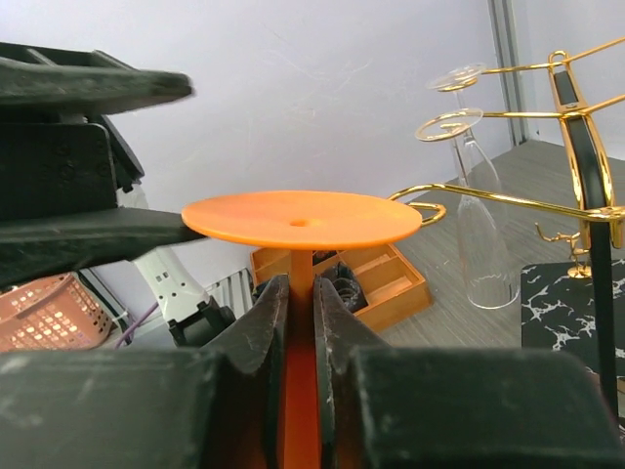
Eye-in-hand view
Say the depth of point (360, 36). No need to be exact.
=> ~30 in.
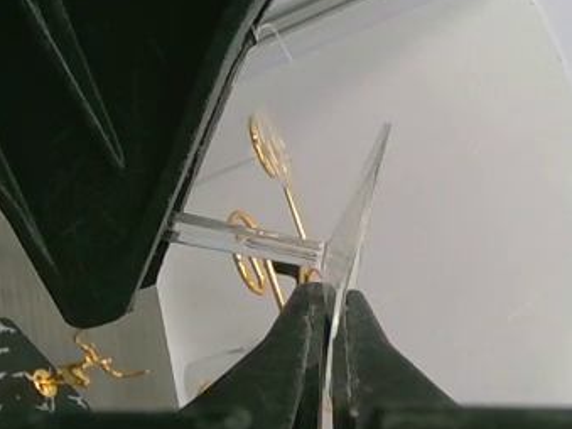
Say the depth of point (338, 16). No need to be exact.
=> ~36 in.
